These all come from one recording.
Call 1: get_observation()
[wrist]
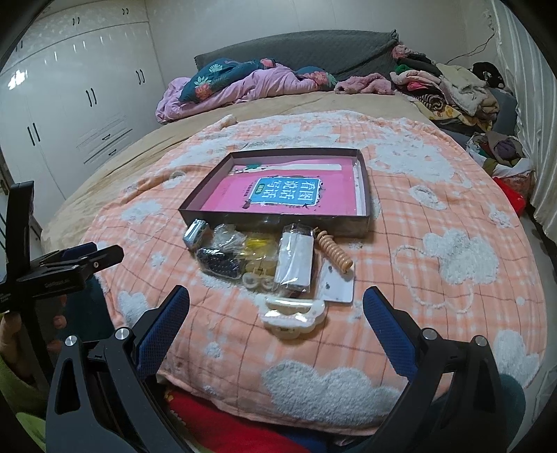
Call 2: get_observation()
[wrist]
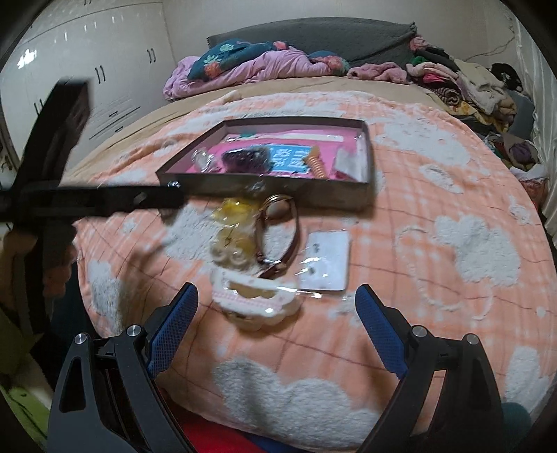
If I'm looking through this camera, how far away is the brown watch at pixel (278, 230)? 23.0 centimetres
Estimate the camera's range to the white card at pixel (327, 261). 18.4 centimetres
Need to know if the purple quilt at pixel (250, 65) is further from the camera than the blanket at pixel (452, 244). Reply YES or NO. YES
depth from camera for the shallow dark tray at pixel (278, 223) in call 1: 29.8 centimetres
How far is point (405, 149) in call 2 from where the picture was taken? 31.9 centimetres
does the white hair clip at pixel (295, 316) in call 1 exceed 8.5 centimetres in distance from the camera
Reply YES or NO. YES
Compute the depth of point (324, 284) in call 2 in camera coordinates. 16.9 centimetres
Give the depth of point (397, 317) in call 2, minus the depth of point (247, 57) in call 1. -158.5 centimetres
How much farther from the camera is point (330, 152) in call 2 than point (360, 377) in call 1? 16.1 centimetres
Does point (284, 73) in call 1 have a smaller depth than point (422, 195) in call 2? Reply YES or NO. NO
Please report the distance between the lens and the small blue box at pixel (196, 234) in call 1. 30.8 centimetres
